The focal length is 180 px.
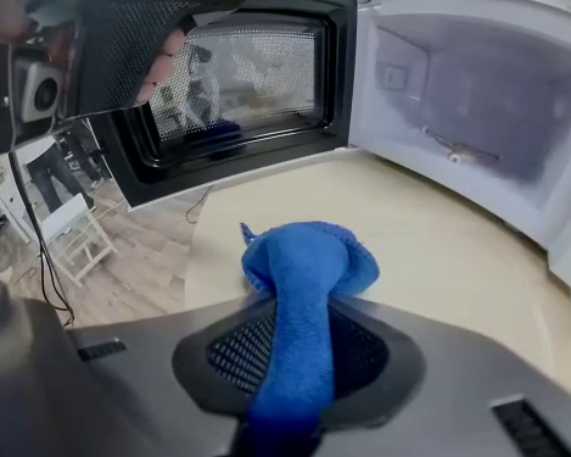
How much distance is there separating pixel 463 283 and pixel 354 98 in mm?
284

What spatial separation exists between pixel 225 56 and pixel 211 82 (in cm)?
3.5

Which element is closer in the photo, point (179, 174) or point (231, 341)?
point (231, 341)

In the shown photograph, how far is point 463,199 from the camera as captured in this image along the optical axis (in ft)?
0.634

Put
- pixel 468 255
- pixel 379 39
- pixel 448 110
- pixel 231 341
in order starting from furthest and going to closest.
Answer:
pixel 448 110
pixel 379 39
pixel 468 255
pixel 231 341

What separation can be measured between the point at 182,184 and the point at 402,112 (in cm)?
43.6

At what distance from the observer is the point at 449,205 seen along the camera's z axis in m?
0.189

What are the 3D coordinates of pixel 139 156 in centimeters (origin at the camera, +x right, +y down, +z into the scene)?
(-17.3, -7.8, 17.6)

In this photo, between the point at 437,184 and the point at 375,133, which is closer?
the point at 437,184

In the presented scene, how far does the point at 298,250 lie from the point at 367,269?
0.051 m

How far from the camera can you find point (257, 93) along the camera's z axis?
0.198 metres

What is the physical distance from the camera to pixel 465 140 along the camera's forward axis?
0.831ft

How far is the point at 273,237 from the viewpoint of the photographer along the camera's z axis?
12.0 cm

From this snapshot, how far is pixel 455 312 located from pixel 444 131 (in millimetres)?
409

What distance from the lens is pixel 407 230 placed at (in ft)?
0.554

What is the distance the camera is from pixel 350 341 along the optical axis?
0.263ft

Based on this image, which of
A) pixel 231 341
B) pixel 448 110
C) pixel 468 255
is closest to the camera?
pixel 231 341

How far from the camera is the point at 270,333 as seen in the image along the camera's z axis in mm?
97

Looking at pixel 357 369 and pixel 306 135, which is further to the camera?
pixel 306 135

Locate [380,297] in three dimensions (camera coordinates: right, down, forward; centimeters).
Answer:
(7.1, 5.4, 12.7)

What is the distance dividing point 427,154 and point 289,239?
0.235 meters

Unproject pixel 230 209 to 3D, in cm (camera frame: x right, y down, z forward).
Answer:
(-6.6, -2.2, 21.7)

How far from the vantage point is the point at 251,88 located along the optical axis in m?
0.191
